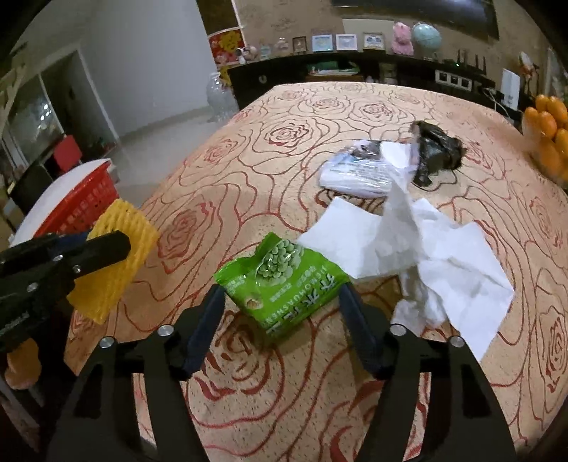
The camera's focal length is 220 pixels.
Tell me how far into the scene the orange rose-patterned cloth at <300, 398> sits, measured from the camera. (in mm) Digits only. 90
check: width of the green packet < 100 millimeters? yes
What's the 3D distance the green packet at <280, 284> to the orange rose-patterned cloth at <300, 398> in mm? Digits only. 64
